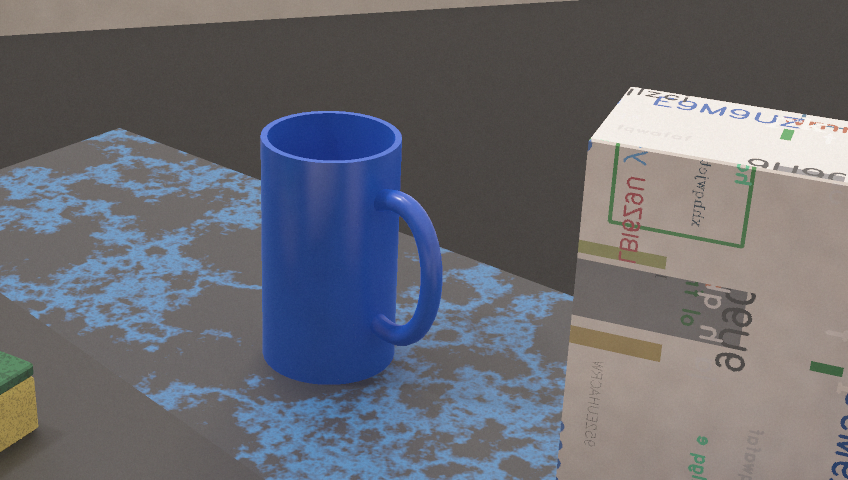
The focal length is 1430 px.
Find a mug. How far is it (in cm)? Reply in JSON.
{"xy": [338, 247], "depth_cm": 65.3}
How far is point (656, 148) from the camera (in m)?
0.47
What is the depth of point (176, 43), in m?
3.65
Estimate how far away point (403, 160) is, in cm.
301.4
